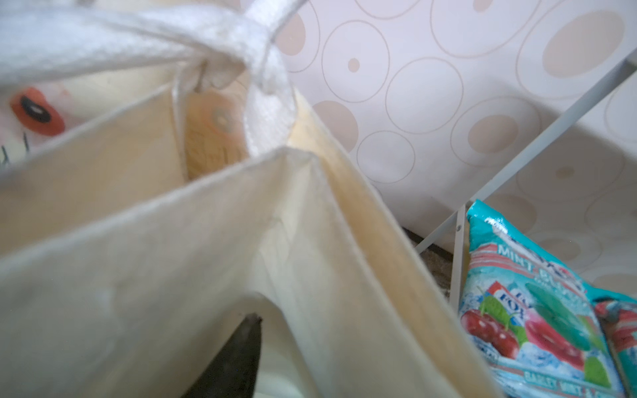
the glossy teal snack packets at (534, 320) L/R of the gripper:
Right
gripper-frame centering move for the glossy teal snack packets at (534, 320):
Right by 158 mm, then down by 59 mm
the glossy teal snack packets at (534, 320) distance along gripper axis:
42 mm
